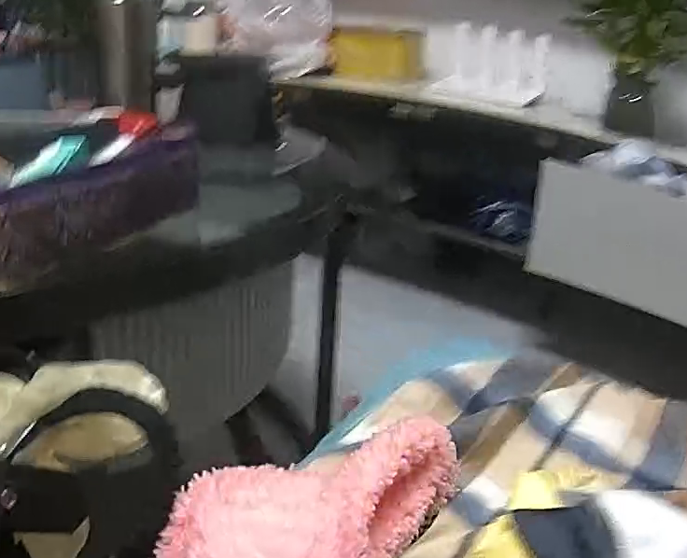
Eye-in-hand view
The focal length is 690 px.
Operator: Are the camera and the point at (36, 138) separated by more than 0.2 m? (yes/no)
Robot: Yes
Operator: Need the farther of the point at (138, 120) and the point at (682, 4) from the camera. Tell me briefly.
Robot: the point at (682, 4)
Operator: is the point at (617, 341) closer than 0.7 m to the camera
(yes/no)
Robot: No
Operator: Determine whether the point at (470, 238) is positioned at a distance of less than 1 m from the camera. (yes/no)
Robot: No
